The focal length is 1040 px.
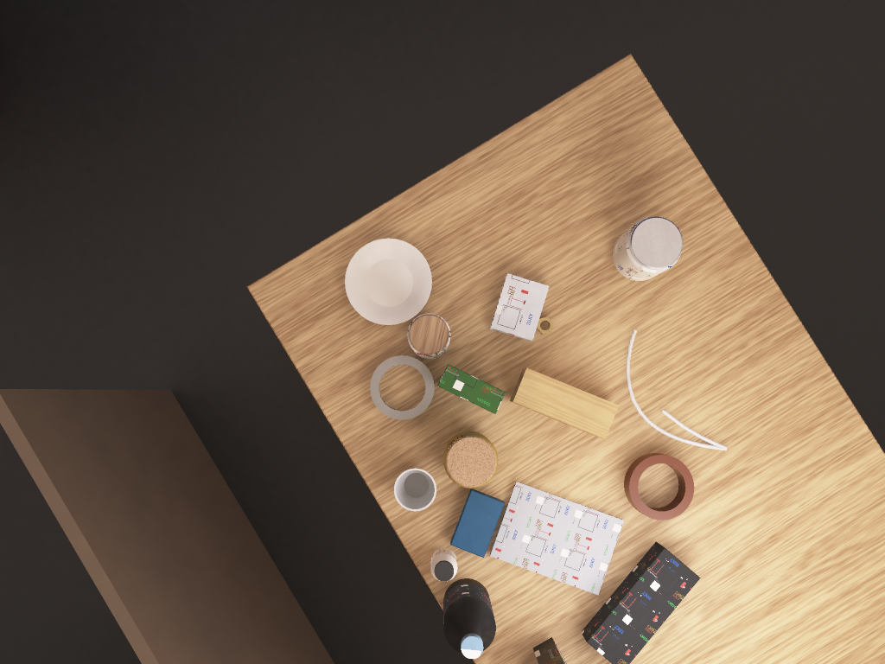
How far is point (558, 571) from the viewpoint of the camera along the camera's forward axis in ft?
5.511

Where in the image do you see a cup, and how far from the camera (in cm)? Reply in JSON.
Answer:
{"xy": [415, 489], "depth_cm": 169.3}

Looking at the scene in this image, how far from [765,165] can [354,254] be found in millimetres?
1162

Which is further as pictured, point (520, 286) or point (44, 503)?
point (44, 503)

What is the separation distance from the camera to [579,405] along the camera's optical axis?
162.5cm

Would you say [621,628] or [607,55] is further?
[607,55]

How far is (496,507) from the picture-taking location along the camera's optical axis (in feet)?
5.463

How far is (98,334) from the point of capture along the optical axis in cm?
237.3

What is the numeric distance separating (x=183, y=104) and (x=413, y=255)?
38.57 inches

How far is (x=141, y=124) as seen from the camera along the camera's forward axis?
2.401 meters

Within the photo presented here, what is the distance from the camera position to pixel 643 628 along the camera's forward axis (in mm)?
1618

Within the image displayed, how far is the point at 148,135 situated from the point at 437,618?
1292mm

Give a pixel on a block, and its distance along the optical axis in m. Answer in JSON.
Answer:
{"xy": [564, 403], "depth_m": 1.625}

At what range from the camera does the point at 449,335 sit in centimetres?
159.8

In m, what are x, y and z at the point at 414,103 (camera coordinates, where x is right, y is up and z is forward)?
(-0.065, 0.531, 2.405)

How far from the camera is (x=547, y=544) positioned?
1.682 metres

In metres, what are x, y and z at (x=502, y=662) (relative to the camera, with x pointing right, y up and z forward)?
(0.097, -0.536, 1.681)

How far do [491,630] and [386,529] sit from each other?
888 mm
